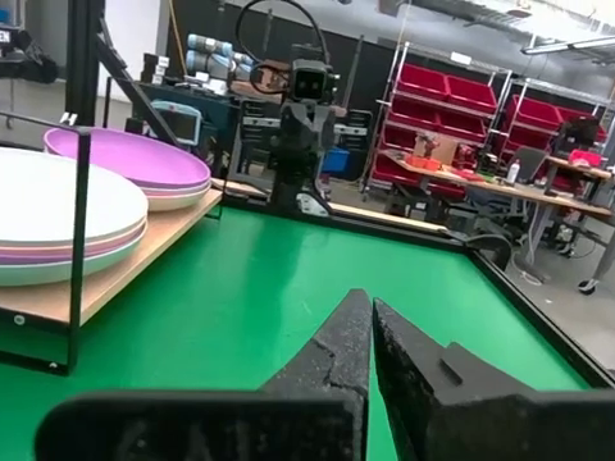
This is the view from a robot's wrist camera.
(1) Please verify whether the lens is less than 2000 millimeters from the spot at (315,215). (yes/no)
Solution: Yes.
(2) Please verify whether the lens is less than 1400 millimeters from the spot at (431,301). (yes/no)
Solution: Yes.
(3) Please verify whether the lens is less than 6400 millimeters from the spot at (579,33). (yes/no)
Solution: Yes.
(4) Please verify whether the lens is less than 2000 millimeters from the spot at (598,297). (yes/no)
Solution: No.
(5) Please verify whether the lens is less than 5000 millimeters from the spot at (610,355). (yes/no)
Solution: Yes.
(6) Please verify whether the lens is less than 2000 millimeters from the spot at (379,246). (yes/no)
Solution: Yes.
